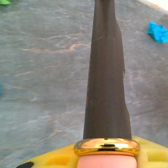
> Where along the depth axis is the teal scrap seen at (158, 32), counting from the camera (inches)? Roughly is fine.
~18 in
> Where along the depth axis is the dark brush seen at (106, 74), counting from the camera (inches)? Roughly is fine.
~3 in
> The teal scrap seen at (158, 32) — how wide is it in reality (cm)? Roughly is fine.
~6 cm
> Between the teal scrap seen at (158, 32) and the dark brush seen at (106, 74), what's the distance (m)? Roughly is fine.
~0.44 m
